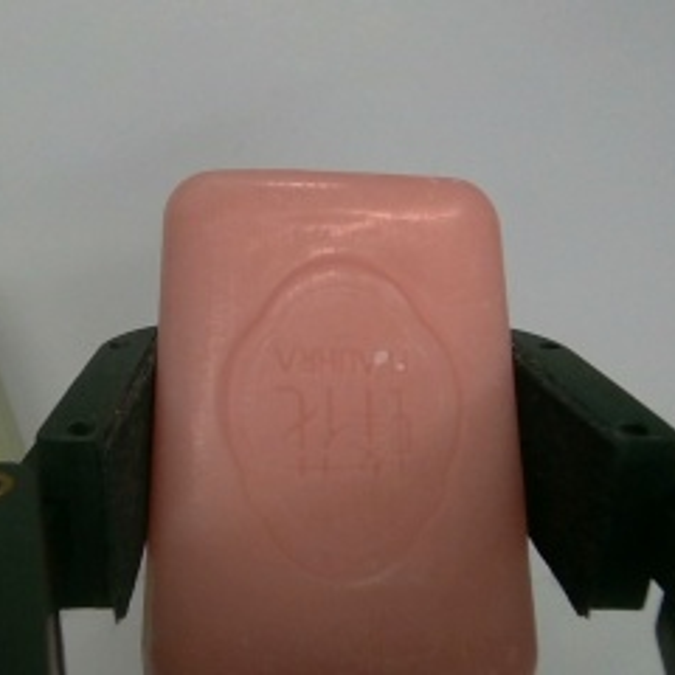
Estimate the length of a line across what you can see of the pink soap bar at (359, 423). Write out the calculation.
Actual span ≈ 4.7 cm
Edges: (156, 423), (513, 423)
Apparent span = 513 − 156 = 357 px
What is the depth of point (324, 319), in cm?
7.8
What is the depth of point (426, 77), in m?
0.27
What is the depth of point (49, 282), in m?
0.22
